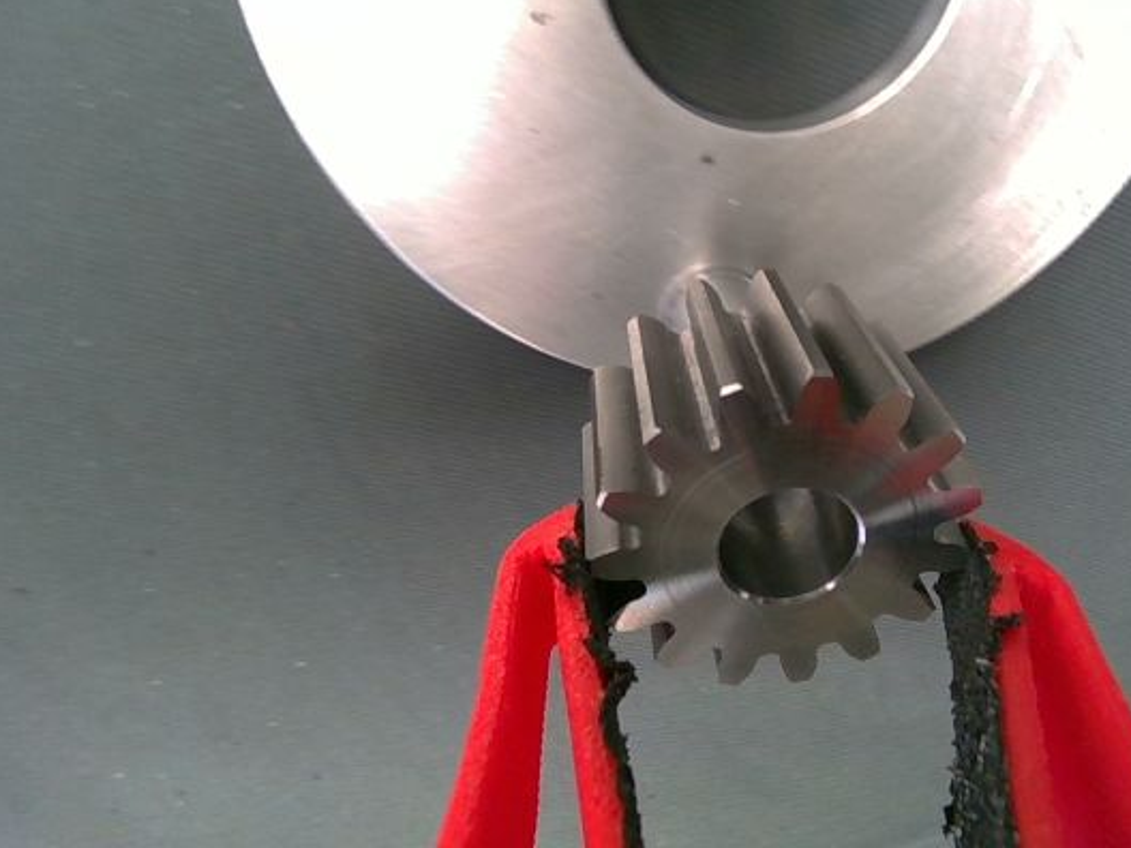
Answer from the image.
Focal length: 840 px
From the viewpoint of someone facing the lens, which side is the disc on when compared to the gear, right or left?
right

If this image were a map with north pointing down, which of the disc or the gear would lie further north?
the gear

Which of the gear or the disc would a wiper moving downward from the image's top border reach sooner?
the disc

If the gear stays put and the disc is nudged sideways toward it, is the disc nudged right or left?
right

